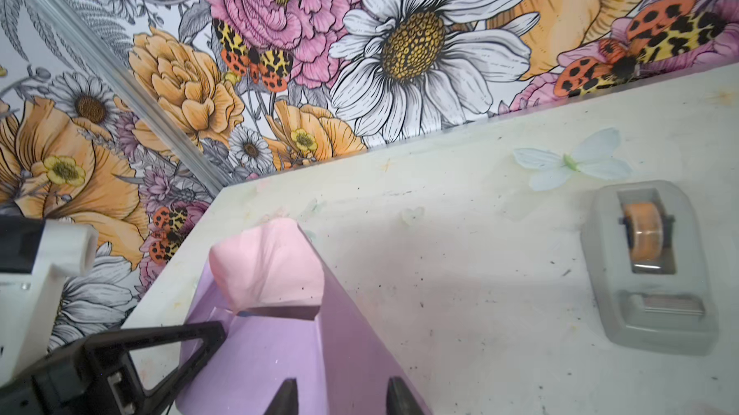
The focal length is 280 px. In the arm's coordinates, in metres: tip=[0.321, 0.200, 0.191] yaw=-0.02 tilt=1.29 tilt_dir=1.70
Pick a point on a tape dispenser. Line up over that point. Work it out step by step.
Tape dispenser: at (638, 235)
Going straight down, the gripper lands: below the picture
Offset right in the picture ≈ 0.177 m
Offset up in the picture ≈ 0.109 m
Picture right, in the arm's axes = (cos(yaw), sin(yaw)) = (cos(-0.02), sin(-0.02)) = (1.000, -0.020)
Picture up, in the arm's axes = (-sin(yaw), cos(yaw)) = (0.020, 1.000)
Move = offset right × picture right + offset up × picture up = 0.177 × (1.000, -0.020) + 0.109 × (0.020, 1.000) = (0.179, 0.105) m
New position = tip + move = (0.321, 0.200) + (0.179, 0.105) = (0.500, 0.305) m
Distance to move = √(0.179² + 0.105²) = 0.208 m
Already lined up (within 0.02 m)? 0.208 ≥ 0.02, so no
